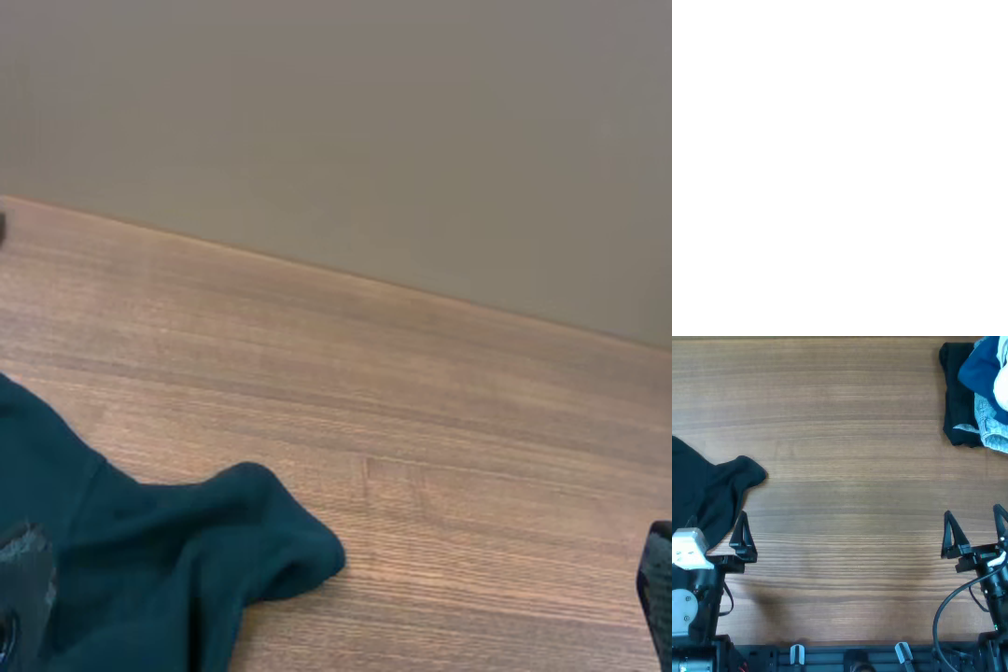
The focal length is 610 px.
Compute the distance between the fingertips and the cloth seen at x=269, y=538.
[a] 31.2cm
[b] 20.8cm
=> b
